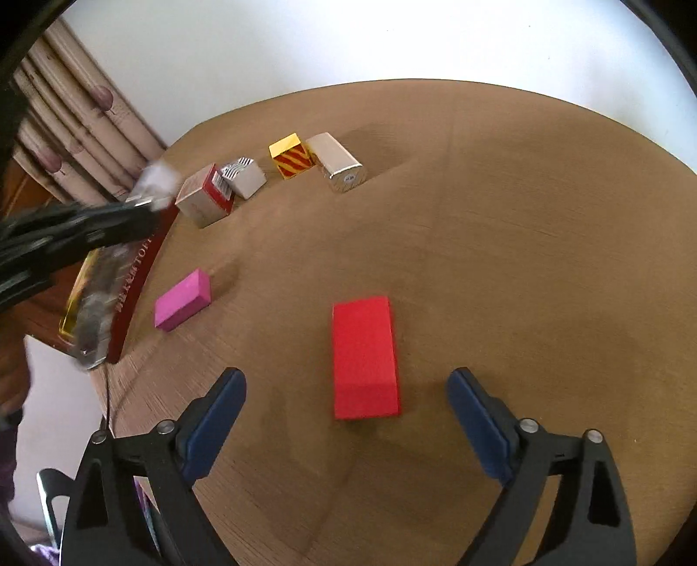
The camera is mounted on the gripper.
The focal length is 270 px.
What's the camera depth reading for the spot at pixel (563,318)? Looks like 0.113 m.
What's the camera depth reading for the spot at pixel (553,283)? Looks like 0.123 m.
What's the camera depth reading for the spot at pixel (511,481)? Looks like 0.046 m.
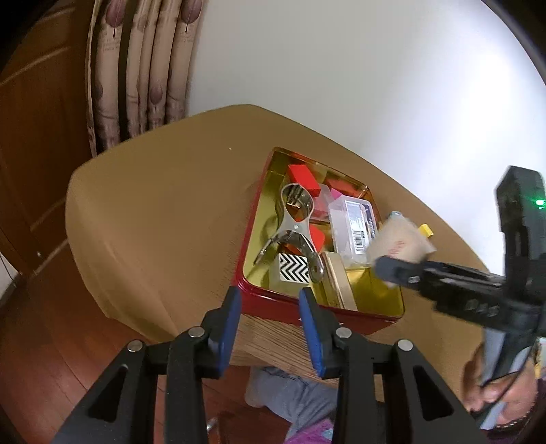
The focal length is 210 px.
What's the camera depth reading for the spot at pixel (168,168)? Looks like 0.295 m.
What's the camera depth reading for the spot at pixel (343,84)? Looks like 0.476 m.
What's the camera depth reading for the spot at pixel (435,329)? Looks like 0.262 m.
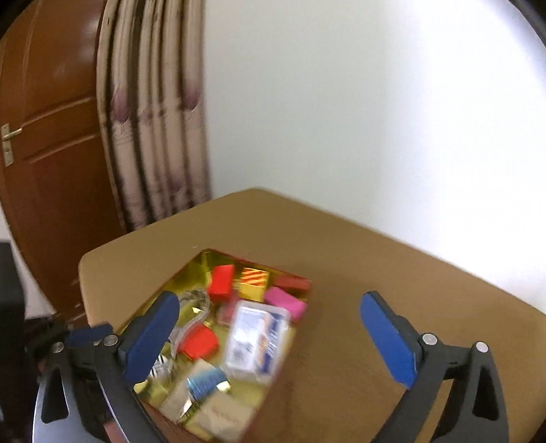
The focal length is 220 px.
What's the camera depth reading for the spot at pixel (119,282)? Looks like 0.319 m.
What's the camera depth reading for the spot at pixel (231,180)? Looks like 0.885 m.
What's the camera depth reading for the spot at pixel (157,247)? Looks like 0.426 m.
